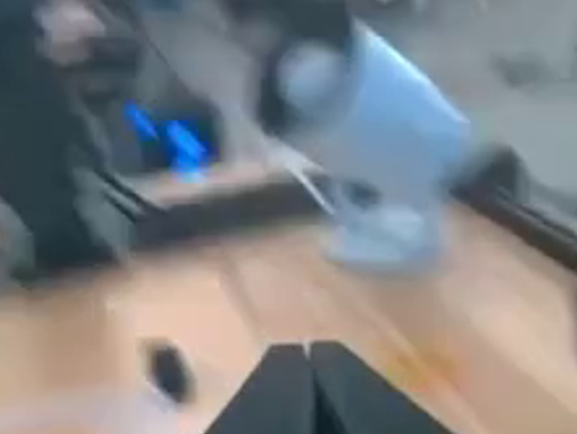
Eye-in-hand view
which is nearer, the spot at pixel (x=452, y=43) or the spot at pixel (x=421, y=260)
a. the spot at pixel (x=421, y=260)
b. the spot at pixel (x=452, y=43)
a.
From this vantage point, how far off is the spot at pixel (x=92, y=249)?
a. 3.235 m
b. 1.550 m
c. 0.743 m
c.
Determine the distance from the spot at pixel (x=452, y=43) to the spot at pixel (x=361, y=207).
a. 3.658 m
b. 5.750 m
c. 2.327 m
a.
